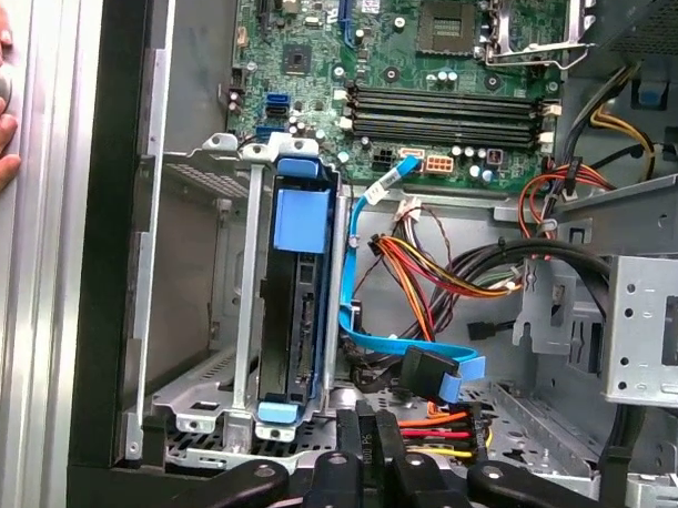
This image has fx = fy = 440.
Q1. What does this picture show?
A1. A black gripper reaches into an open desktop computer case with a green circuit board, bundles of coloured cables and a drive with blue parts, while someone's fingers show at the left edge.

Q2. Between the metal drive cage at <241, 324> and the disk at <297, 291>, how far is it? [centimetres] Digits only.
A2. 2.9

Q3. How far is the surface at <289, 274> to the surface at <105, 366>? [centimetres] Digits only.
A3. 8.3

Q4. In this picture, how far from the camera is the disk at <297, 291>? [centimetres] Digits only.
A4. 19.2

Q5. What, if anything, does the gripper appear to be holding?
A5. Nothing that can be seen

